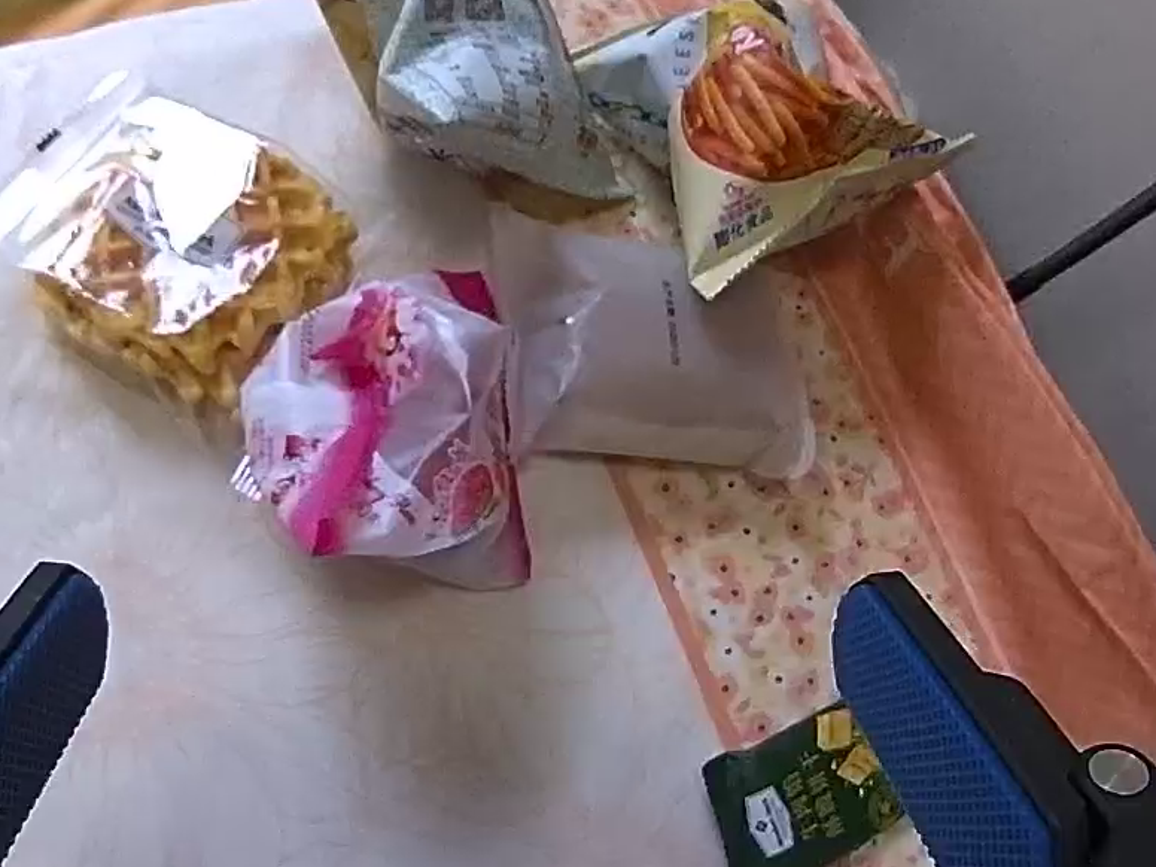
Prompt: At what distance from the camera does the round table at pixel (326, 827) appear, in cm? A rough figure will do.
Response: 21 centimetres

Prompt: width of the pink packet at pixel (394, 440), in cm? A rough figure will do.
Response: 6 centimetres

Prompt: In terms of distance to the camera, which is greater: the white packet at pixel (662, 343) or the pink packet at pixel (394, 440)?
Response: the white packet

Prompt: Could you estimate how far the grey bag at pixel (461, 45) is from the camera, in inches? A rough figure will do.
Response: 10 inches

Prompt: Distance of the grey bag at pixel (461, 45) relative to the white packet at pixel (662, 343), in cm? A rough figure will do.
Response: 10 centimetres

